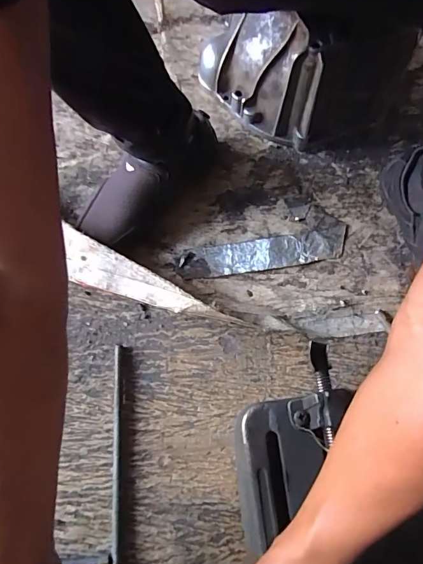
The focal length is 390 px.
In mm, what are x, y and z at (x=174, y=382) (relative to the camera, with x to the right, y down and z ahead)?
(-48, 133, 511)

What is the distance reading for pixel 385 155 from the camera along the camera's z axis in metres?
0.629

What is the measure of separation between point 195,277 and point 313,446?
0.275 metres

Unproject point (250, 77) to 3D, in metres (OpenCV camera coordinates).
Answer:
(0.061, -0.316, 0.612)

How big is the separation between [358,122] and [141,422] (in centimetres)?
56.2

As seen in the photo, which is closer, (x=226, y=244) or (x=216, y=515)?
(x=216, y=515)

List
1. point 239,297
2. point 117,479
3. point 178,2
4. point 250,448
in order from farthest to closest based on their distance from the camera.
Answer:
point 178,2 > point 239,297 > point 117,479 > point 250,448

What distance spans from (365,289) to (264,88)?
0.340 metres

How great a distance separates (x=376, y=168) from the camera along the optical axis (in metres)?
0.621

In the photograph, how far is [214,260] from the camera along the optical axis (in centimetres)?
57.1

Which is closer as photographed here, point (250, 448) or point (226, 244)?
point (250, 448)

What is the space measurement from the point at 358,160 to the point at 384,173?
57mm

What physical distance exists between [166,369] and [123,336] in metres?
0.076

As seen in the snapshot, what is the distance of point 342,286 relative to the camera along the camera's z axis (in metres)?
0.550

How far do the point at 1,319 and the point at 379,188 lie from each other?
0.557 m

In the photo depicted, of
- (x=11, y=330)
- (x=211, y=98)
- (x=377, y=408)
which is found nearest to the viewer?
(x=377, y=408)

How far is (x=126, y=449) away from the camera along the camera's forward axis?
478 millimetres

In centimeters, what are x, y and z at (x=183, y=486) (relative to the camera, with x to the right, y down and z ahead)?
(-3.3, 24.5, 46.1)

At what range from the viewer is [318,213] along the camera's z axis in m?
0.591

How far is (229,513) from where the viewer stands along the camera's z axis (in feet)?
1.464

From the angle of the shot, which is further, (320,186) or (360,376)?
(320,186)

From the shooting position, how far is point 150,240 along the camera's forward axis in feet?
1.905

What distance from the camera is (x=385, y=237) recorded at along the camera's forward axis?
0.577m
